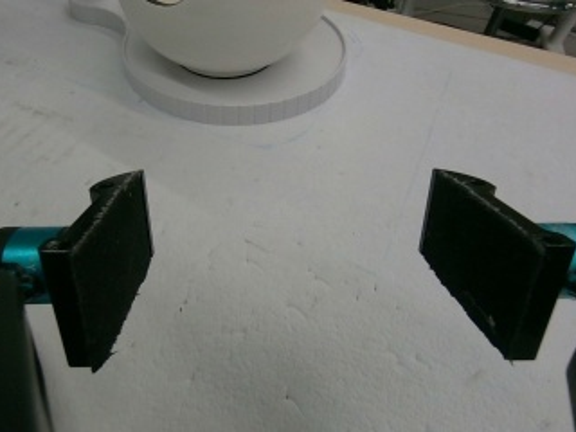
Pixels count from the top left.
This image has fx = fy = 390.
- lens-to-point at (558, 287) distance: 3.0 in
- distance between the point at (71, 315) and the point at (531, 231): 3.5 in
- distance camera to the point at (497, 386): 6.4 in
